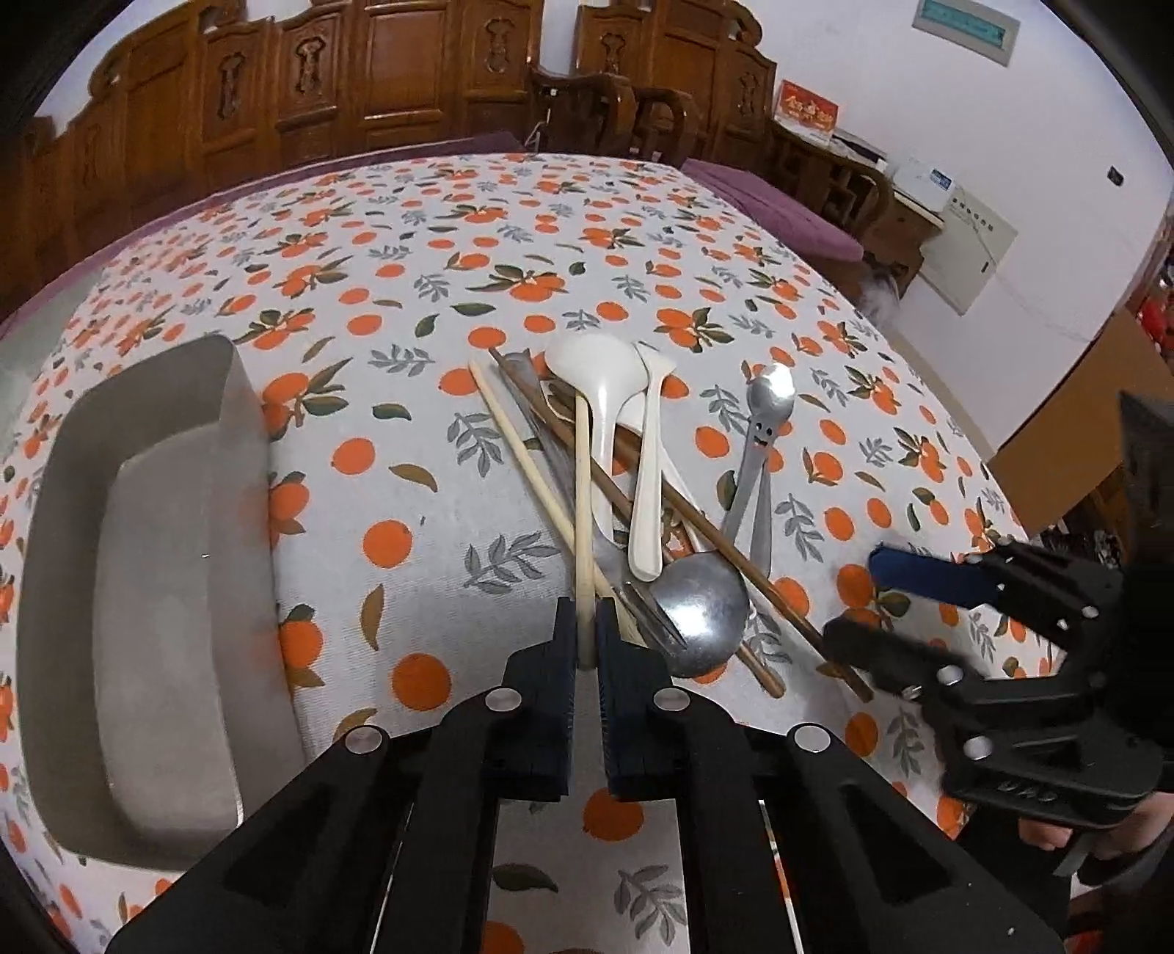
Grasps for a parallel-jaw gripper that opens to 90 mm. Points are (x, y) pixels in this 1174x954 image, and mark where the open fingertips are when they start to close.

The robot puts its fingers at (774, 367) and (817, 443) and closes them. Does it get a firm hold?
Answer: No

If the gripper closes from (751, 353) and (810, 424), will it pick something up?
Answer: No

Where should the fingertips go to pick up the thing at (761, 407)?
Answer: [[737, 399], [796, 403]]

